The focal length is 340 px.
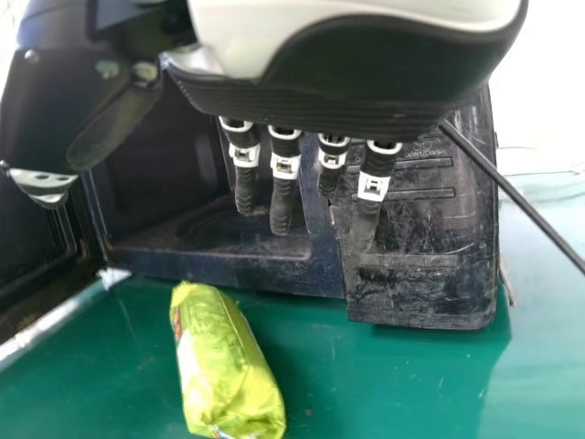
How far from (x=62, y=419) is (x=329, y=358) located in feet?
0.66

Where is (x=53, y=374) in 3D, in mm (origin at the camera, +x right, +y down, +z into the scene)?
(-228, 138, 221)

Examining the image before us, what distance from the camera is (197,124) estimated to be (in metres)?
0.57

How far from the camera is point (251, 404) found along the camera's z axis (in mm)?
152

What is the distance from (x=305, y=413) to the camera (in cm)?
17.8

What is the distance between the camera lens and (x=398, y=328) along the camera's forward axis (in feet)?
0.79

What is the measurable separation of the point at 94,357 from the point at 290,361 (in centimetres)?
17.9

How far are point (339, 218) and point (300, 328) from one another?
102 mm

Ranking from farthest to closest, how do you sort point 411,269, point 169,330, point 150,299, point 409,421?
point 150,299 → point 169,330 → point 411,269 → point 409,421

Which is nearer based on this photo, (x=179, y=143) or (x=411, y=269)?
(x=411, y=269)

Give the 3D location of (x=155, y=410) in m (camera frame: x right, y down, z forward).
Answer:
(-0.106, 0.128, 0.187)

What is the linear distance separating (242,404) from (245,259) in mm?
166

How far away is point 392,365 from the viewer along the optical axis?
0.673 ft

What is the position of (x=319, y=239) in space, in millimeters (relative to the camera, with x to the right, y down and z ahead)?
(1, 19, 267)

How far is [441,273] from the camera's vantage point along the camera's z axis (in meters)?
0.20

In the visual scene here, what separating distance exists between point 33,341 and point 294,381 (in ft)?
0.97

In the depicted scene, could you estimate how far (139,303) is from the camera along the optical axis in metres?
0.34

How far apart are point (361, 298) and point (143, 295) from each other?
0.865 feet

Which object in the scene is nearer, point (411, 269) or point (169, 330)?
point (411, 269)

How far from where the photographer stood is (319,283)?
0.917ft

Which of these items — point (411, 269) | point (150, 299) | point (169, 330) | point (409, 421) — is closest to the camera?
point (409, 421)

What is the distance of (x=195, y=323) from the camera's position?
0.20 meters

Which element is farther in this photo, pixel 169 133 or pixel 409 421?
pixel 169 133
